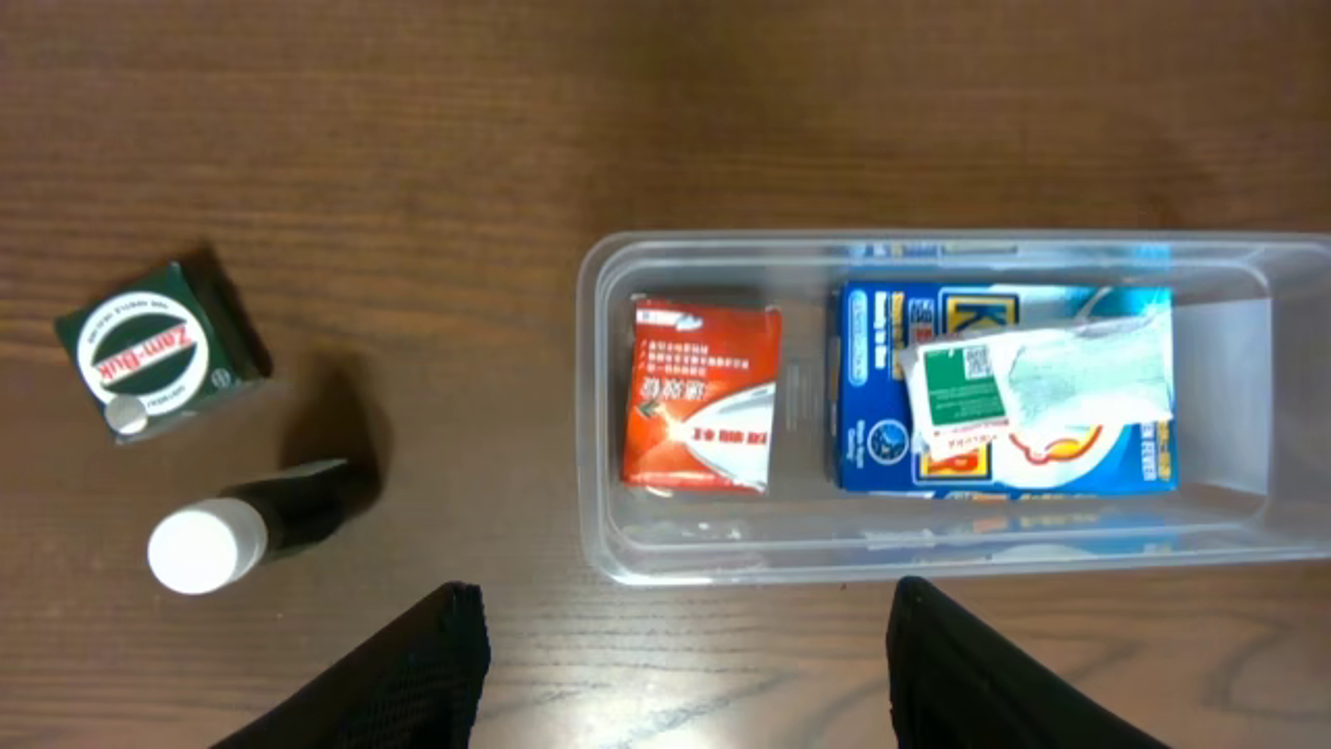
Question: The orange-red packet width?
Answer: Around 66 mm, I'd say.

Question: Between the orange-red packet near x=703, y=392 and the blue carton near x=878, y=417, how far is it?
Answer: I'd say 87 mm.

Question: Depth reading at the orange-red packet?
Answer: Roughly 311 mm.

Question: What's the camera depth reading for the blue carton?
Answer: It's about 326 mm away.

